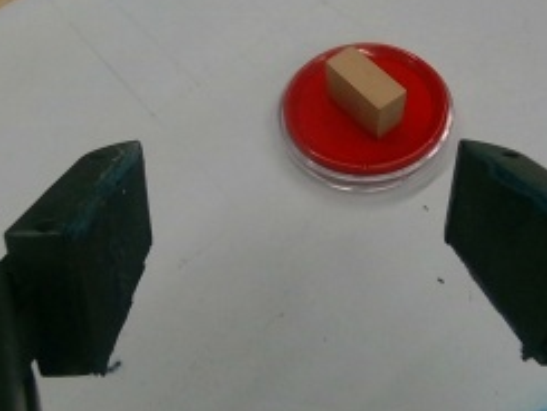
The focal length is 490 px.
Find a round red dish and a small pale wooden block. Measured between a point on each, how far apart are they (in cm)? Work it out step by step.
Round red dish: at (351, 155), depth ≈ 21.3 cm
Small pale wooden block: at (367, 92), depth ≈ 19.9 cm
Difference across the image ≈ 2.5 cm
Depth difference = 21.3 − 19.9 = 1.4 cm
Total distance = √(difference across the image² + depth difference²) = √(2.5² + 1.4²) = 2.9 cm
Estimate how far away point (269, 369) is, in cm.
18.8
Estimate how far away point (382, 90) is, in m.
0.199
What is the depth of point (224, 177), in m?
0.232
